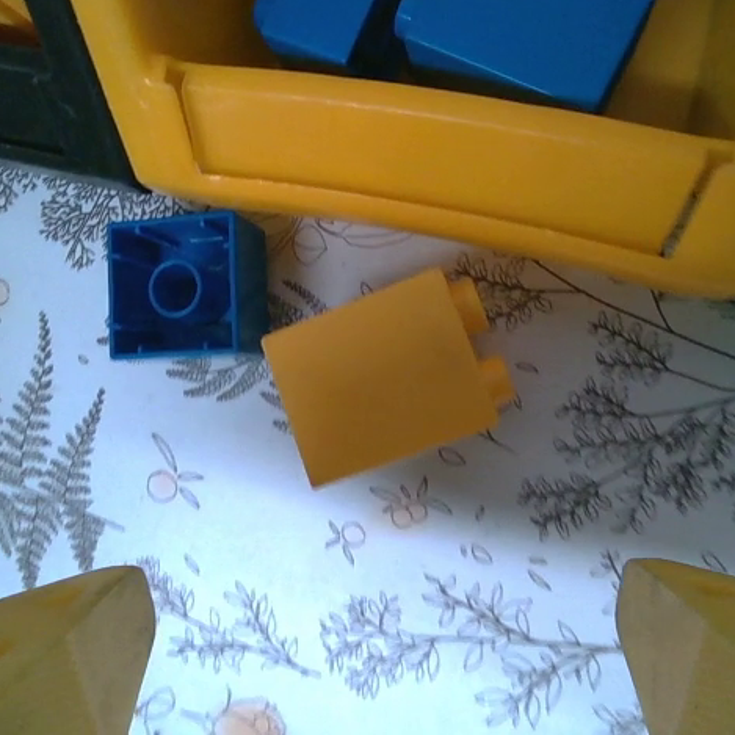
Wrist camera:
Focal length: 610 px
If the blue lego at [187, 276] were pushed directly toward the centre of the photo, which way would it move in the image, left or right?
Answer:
Right
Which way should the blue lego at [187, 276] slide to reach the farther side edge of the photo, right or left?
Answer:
Right
